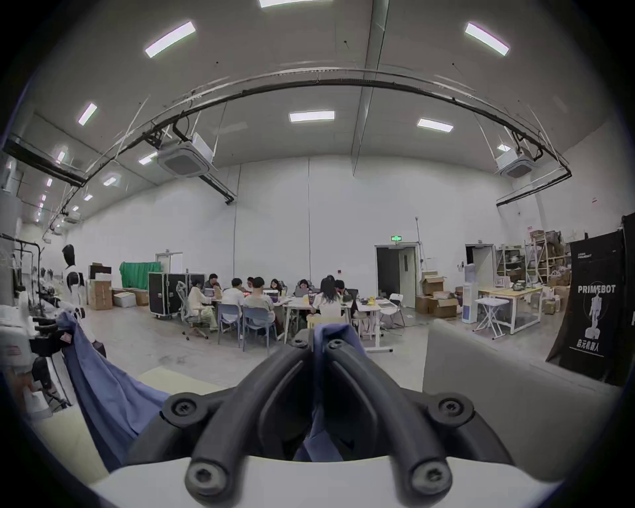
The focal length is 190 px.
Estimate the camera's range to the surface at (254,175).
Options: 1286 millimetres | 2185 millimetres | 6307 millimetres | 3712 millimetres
6307 millimetres
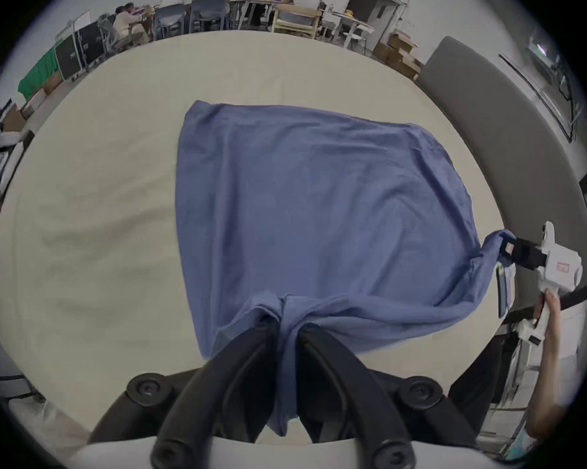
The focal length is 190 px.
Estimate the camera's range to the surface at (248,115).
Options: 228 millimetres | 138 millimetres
228 millimetres
